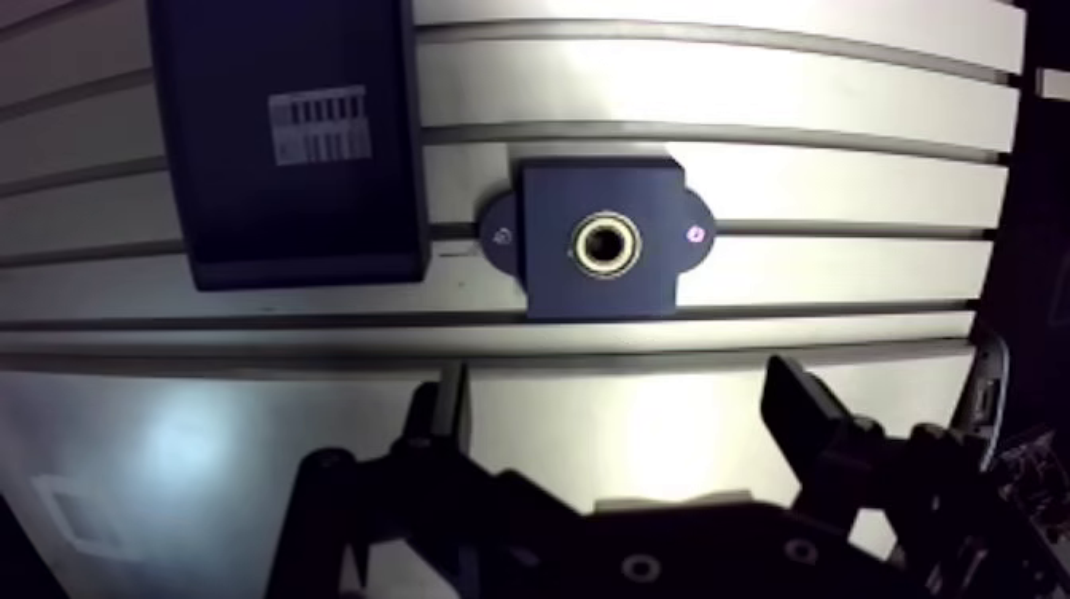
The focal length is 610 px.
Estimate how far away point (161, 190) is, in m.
0.30
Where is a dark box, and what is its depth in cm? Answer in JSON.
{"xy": [287, 207], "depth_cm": 29.5}
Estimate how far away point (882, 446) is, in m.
0.12
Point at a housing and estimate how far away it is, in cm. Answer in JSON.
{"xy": [640, 193], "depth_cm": 27.2}
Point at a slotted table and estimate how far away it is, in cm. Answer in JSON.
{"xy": [827, 174], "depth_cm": 28.9}
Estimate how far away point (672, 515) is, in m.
0.10
